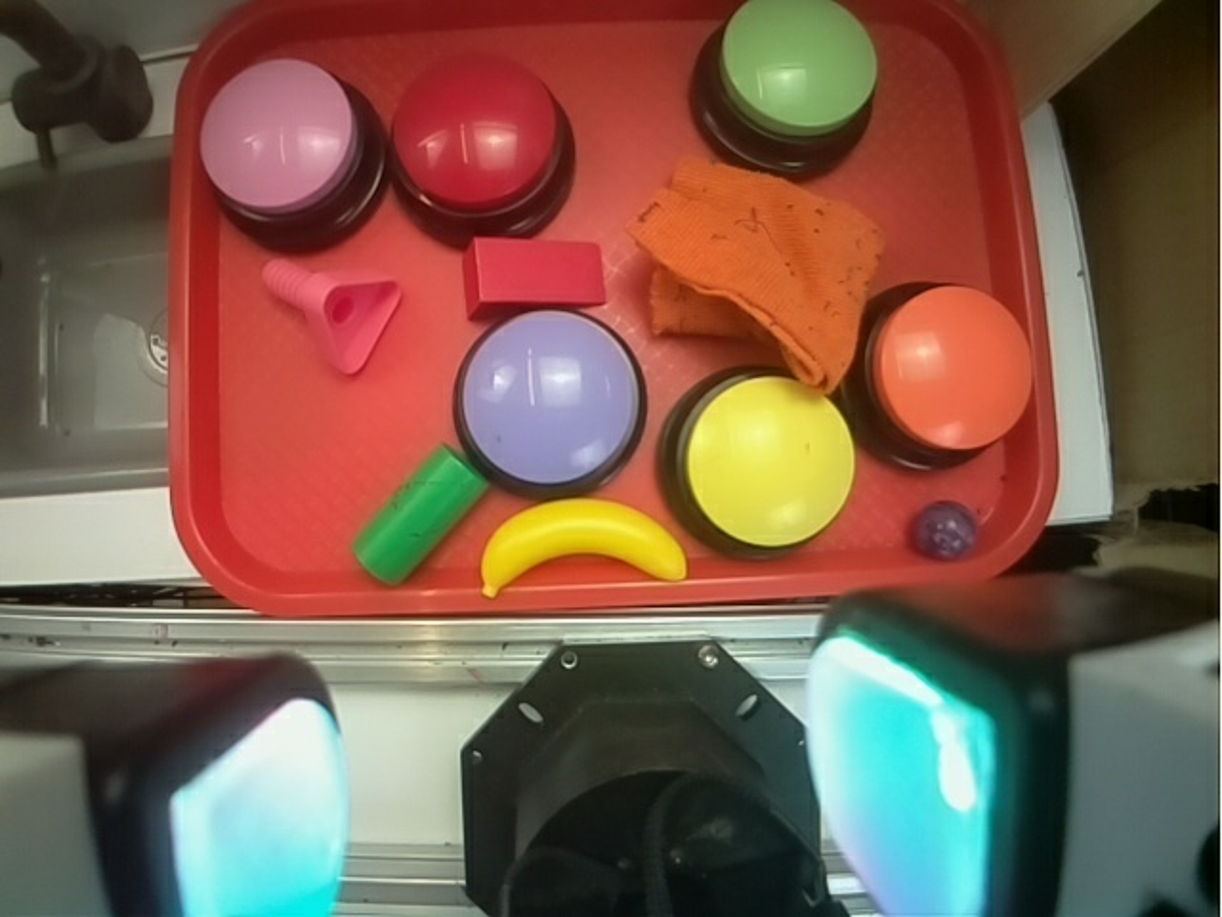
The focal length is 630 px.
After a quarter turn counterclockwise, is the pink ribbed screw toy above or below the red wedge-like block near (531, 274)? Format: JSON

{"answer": "below"}

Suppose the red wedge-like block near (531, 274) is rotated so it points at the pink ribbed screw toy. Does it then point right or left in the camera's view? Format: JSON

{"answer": "left"}

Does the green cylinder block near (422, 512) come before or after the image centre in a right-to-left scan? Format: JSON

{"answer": "after"}

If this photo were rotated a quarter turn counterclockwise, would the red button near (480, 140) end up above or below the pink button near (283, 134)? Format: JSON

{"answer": "above"}

